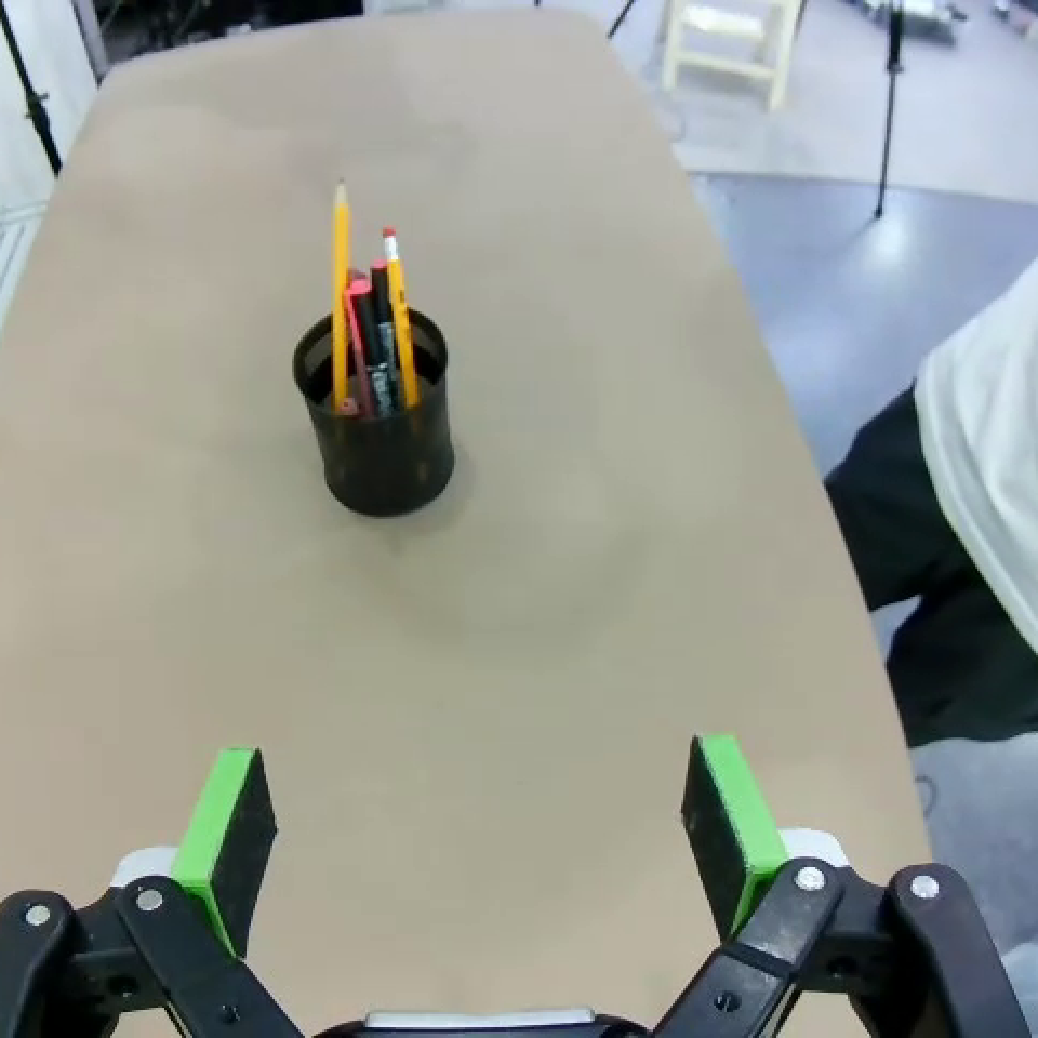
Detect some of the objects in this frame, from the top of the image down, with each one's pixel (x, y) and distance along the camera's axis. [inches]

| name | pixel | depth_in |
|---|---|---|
| black marker | [381, 295] | 16.2 |
| yellow pencil | [403, 338] | 16.3 |
| black marker | [379, 377] | 16.2 |
| black pen holder | [396, 463] | 16.8 |

